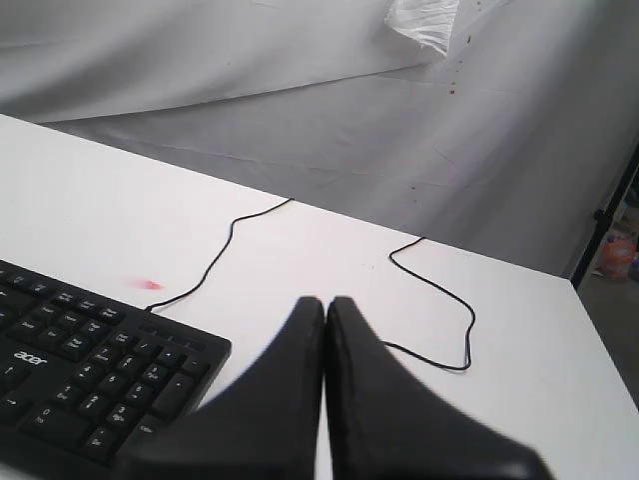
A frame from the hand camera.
Ignoring sideways offset, the keyboard seen at column 90, row 370 is ahead of the fingertips along the gripper's pointing direction by 0.177 meters.
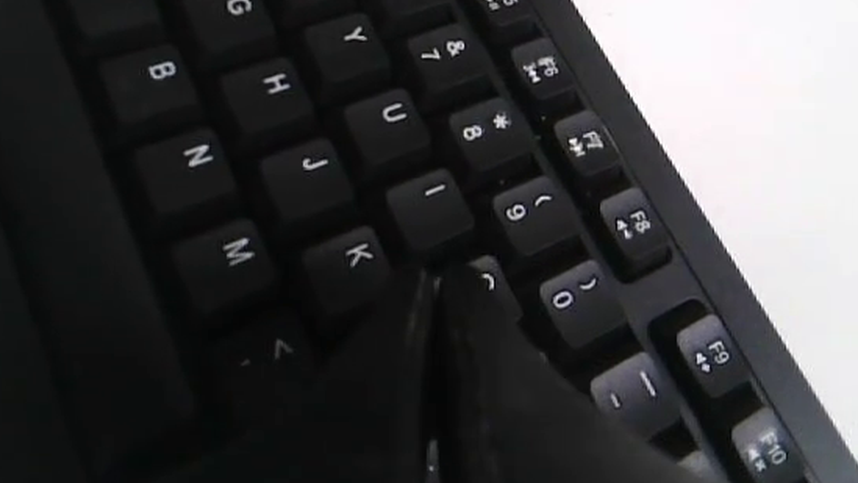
Ignoring sideways offset, the keyboard seen at column 239, row 7 is ahead of the fingertips along the gripper's pointing direction by 0.056 meters.
